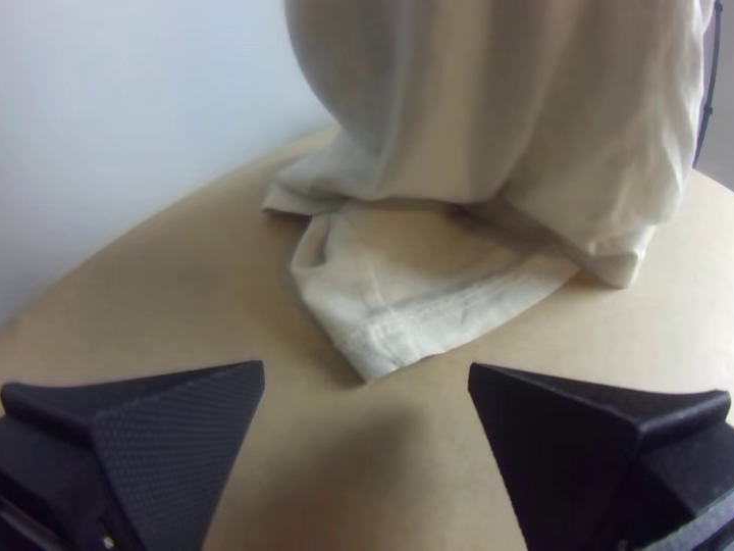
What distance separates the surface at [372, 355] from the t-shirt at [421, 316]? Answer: 0.030 meters
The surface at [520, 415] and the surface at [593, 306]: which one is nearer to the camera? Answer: the surface at [520, 415]
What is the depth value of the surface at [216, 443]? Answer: 0.074 meters
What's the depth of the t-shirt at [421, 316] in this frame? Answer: 0.156 meters
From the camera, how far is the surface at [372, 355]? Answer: 0.142 meters
